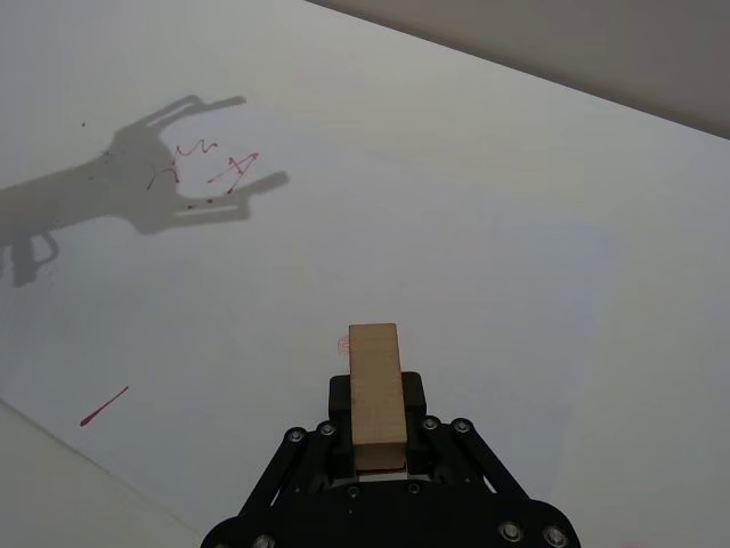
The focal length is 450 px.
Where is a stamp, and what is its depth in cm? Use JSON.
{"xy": [376, 389], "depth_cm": 15.3}
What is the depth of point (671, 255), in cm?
21.5
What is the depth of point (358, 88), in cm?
28.1
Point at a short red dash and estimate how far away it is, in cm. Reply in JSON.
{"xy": [103, 405], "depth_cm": 17.9}
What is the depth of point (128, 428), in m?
0.173
